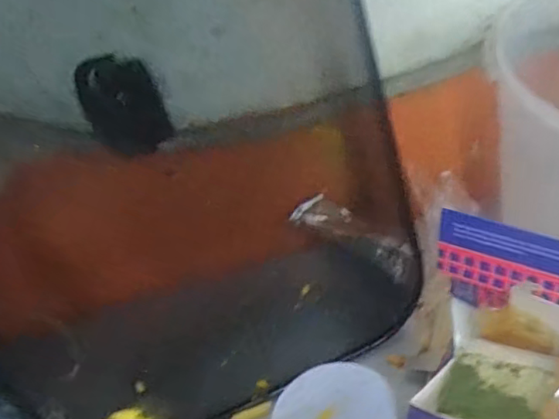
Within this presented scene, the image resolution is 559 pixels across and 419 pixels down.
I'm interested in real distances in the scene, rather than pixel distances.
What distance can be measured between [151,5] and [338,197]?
0.253m

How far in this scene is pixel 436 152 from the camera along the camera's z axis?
0.666 meters

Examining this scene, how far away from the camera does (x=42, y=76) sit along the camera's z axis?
62.4cm

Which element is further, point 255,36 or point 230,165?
point 230,165

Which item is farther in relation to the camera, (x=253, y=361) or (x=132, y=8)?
(x=253, y=361)

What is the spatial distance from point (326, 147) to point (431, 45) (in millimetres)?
146

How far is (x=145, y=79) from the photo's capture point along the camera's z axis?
0.596 metres

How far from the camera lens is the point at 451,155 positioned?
67.8 cm

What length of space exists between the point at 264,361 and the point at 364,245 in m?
0.169

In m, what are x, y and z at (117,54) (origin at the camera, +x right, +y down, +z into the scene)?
(-0.124, -0.124, 0.572)

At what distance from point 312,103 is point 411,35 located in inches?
4.53

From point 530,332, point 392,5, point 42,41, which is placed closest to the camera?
point 530,332

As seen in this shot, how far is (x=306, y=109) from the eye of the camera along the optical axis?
2.035 feet

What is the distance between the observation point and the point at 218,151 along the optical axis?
66.0cm

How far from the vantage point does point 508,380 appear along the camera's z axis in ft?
1.346

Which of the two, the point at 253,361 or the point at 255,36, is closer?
the point at 255,36

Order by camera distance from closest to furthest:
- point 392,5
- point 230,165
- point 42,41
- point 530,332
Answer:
point 530,332
point 392,5
point 42,41
point 230,165

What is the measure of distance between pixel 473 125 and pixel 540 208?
0.476ft

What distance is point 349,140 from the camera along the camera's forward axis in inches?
24.61

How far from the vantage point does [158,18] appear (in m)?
0.568

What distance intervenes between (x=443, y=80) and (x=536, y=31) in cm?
10.4

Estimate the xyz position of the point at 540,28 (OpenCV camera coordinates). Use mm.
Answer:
(242, -170, 542)

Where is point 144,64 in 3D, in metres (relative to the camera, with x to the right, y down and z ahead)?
(-0.106, -0.121, 0.588)
